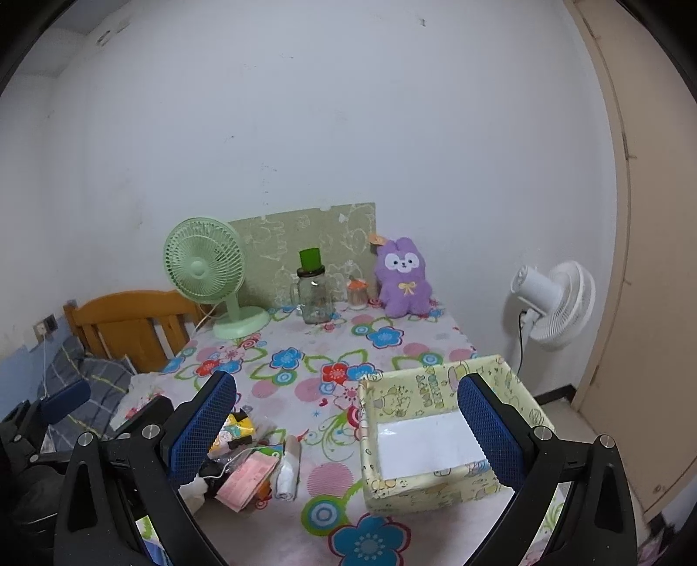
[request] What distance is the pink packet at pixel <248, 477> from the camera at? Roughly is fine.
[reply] 0.25 m
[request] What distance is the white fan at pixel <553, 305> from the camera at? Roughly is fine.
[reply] 0.60 m
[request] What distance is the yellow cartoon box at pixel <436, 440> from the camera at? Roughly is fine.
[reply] 0.30 m
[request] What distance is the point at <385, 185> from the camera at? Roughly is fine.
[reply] 0.69 m
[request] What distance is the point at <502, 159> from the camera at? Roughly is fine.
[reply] 0.64 m
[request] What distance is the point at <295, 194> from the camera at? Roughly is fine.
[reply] 0.70 m
